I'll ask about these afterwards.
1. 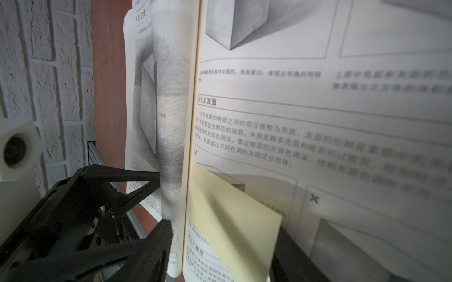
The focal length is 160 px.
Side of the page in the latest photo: right.
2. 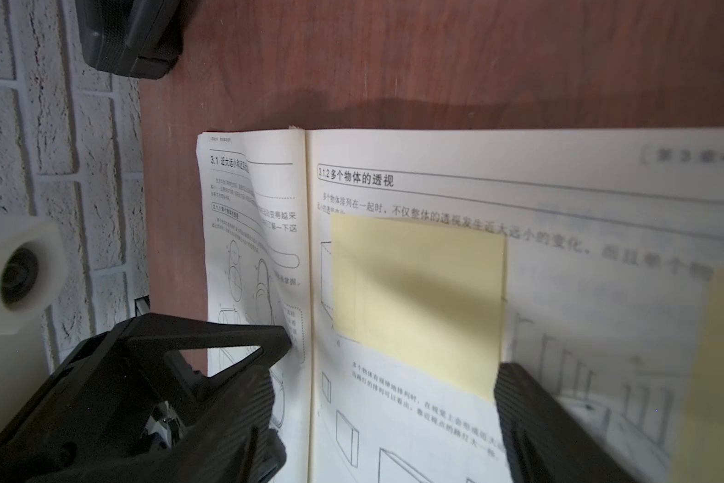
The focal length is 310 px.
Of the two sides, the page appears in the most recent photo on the right.
